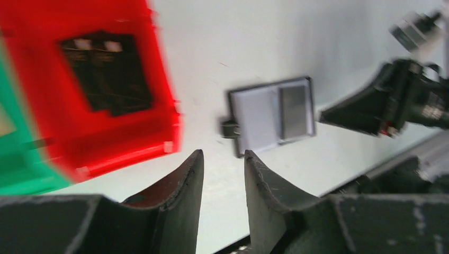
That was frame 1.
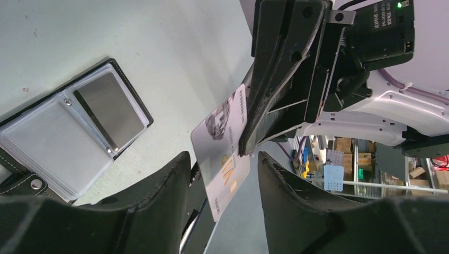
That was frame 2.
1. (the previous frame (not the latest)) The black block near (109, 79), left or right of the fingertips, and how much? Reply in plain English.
About 5.3 inches to the left.
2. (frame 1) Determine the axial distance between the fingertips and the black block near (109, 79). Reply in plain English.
Approximately 5.2 inches.
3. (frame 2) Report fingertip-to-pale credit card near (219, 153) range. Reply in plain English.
I'd put it at 0.4 inches.
